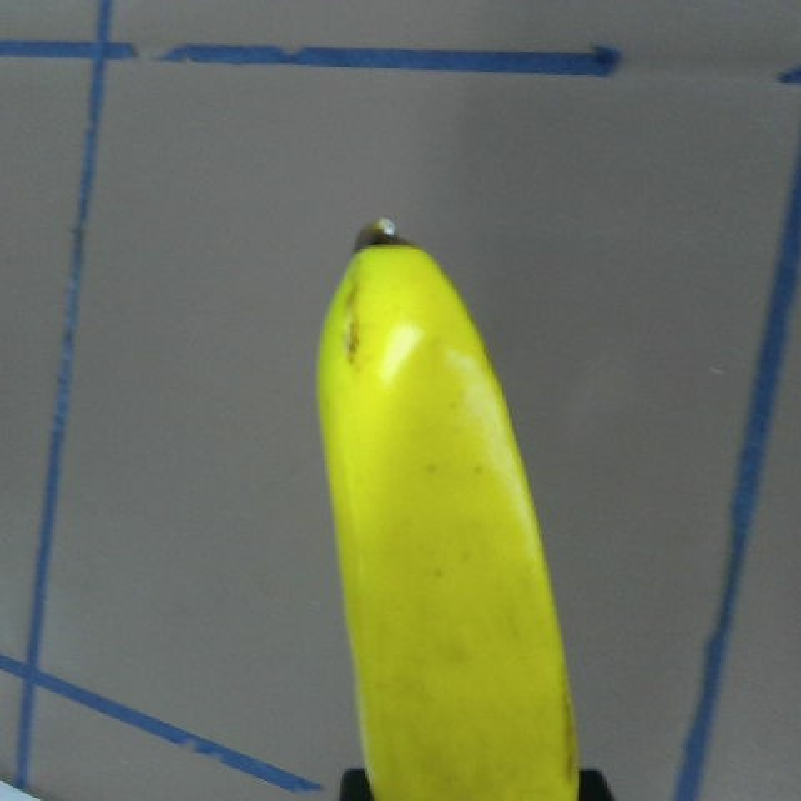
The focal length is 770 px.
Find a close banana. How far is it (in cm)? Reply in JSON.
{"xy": [454, 633], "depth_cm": 12.2}
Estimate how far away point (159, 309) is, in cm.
45.9
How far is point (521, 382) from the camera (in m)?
0.382
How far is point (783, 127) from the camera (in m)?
0.337
